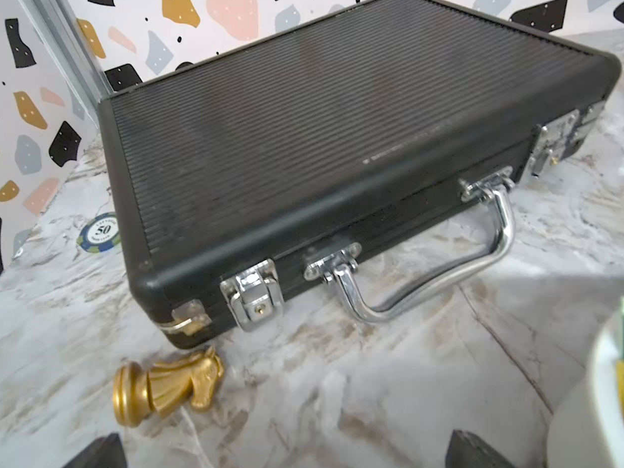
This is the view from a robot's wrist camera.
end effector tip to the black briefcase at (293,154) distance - 5 in
